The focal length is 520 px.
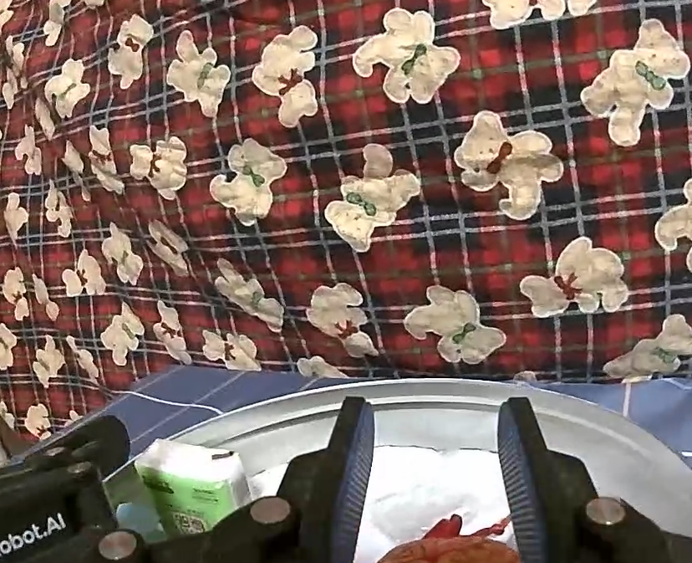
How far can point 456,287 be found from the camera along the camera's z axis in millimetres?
374

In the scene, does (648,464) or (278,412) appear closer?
(648,464)

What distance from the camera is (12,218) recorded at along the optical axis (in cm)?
62.6

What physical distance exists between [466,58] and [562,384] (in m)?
0.250

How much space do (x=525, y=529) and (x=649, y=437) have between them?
0.140m

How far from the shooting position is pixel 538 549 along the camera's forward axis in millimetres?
73

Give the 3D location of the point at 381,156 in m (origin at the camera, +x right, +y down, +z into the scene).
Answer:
(0.024, -0.090, 0.363)

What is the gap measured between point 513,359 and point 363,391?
0.485ft

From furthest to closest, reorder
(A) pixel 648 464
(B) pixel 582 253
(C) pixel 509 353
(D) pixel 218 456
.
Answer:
(C) pixel 509 353 > (B) pixel 582 253 > (D) pixel 218 456 > (A) pixel 648 464

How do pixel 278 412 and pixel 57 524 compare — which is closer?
pixel 57 524

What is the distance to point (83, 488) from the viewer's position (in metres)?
0.107

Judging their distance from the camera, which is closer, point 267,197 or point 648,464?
point 648,464

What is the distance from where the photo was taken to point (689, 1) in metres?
0.239

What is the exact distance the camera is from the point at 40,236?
0.627m

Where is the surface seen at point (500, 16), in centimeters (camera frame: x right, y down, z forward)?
(9.6, -17.6, 29.6)

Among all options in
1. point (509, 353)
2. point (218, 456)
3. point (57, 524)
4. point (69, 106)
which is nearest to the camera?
point (57, 524)

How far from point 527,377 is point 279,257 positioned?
226 millimetres

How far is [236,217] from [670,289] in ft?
1.145

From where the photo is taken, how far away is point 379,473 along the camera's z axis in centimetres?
28.4

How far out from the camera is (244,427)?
280 millimetres

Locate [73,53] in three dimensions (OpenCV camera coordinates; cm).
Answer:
(-32.0, -25.1, 48.5)

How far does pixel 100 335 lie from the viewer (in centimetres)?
62.4
